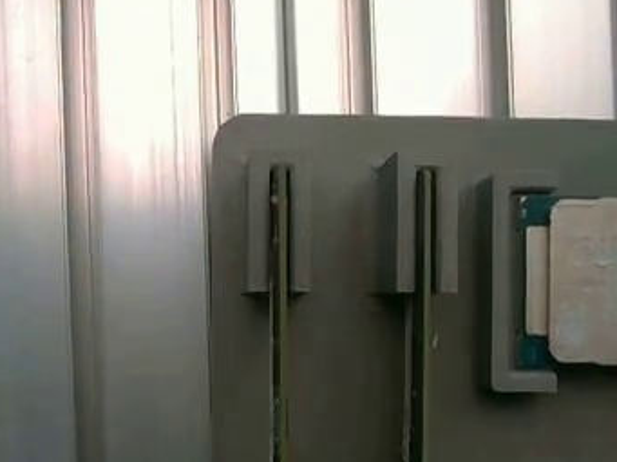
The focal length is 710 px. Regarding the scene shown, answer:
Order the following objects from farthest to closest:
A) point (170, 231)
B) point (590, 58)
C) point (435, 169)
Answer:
point (590, 58) > point (170, 231) > point (435, 169)

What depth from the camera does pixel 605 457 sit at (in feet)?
0.656

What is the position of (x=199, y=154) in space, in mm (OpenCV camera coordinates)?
(-31, -21, 202)

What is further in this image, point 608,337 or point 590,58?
point 590,58

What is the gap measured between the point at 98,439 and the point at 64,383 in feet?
0.061

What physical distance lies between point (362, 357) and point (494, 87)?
87 millimetres

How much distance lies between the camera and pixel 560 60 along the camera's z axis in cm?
21.8

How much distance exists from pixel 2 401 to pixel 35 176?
64mm

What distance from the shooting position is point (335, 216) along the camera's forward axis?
19.8 cm

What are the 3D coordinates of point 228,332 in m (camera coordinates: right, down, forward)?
(-0.022, 0.028, 0.194)

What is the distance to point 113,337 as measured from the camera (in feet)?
0.635

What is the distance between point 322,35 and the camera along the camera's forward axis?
211mm

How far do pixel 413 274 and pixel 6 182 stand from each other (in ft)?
0.375

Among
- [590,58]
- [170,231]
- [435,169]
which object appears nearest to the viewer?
[435,169]

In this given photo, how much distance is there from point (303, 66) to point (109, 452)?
0.122m

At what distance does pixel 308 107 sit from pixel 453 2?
5.2 centimetres

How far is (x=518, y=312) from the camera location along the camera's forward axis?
7.51 inches

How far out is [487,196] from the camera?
0.640ft

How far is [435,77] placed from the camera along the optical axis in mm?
213

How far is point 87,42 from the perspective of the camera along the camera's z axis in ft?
0.675

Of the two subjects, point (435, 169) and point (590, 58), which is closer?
point (435, 169)

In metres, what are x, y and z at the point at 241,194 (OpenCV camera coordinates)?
(-0.019, -0.010, 0.196)
